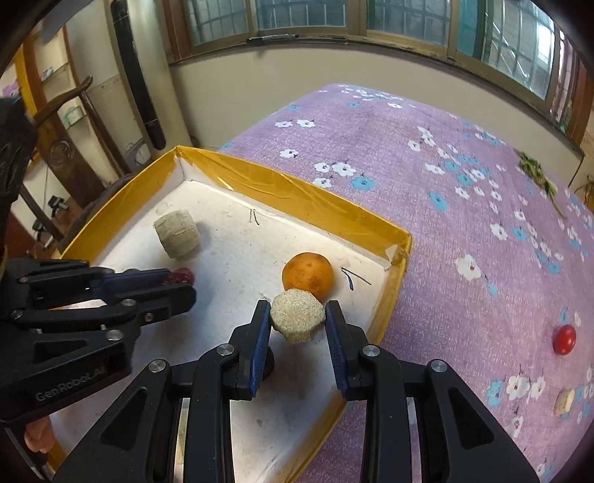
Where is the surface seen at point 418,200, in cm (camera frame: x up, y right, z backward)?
(4.7, 12.3, -20.0)

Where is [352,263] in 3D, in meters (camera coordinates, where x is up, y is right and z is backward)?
(-0.011, 0.042, -0.162)

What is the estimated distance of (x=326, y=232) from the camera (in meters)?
0.171

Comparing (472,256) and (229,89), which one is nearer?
(472,256)

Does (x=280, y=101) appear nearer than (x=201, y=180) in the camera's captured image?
No

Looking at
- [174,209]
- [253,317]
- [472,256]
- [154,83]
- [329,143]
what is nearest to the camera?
[253,317]

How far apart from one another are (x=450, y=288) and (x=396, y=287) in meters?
0.076

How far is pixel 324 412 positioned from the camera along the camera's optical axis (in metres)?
0.106

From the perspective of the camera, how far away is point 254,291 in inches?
5.97

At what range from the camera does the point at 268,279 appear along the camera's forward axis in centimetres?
15.7

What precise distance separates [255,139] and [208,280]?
20.0 centimetres

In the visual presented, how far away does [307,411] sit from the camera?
0.352ft

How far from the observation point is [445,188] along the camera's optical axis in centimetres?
21.2

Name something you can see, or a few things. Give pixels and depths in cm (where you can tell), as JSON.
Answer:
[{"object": "small red tomato", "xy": [564, 338]}, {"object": "orange", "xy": [307, 275], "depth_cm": 13.1}, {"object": "box", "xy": [290, 193], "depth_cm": 16.6}, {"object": "purple flowered cloth", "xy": [464, 178], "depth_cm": 22.2}]

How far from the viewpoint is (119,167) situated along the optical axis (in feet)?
2.076

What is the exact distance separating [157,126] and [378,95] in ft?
5.023

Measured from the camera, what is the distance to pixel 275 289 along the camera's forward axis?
0.500ft

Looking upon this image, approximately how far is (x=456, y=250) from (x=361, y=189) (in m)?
0.108
